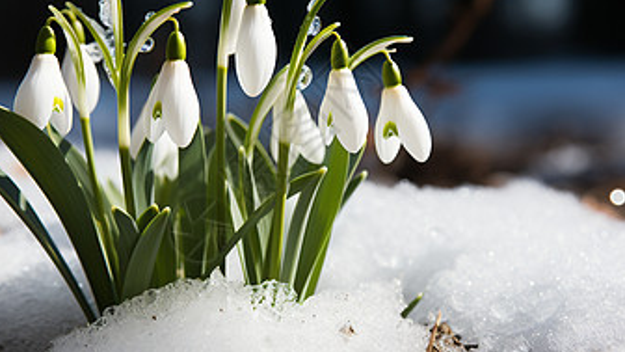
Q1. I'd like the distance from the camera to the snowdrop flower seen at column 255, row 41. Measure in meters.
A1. 0.227

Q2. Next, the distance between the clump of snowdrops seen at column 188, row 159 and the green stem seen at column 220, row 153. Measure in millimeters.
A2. 20

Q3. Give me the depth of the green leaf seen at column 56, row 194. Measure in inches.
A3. 9.8

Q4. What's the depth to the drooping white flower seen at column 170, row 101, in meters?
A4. 0.226

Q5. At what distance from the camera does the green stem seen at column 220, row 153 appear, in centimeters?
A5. 25.0

